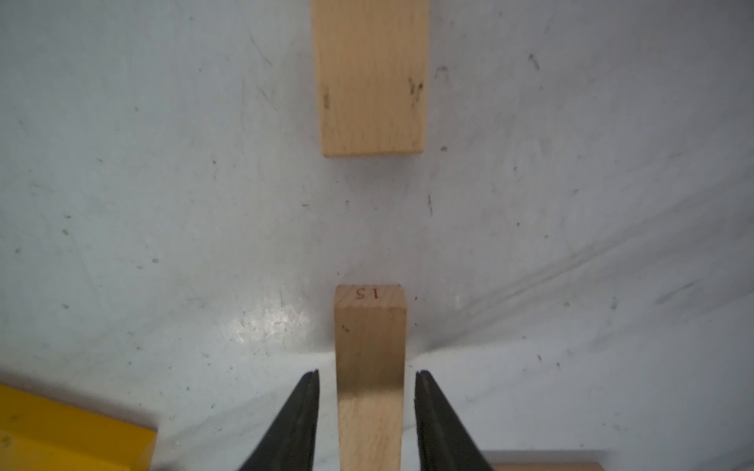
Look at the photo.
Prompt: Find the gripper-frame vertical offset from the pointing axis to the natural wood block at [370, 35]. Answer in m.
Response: 0.101 metres up

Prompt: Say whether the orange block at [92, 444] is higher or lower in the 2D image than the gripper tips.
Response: lower

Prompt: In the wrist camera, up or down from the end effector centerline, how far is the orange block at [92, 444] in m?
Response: 0.027 metres down

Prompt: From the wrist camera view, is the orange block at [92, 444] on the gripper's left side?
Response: yep

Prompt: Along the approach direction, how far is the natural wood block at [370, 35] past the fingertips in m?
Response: roughly 0.020 metres

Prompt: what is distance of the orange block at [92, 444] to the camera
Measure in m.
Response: roughly 0.104 metres

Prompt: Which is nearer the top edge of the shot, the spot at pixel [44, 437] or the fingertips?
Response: the fingertips

